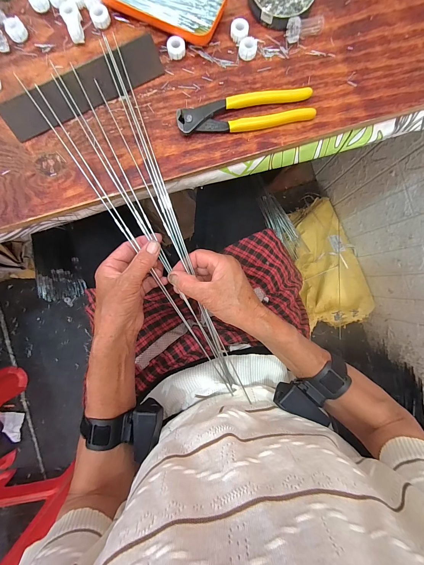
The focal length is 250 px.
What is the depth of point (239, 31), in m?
0.300
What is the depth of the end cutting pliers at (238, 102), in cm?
30.8
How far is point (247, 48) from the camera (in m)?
0.301
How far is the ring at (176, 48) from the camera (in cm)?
30.4
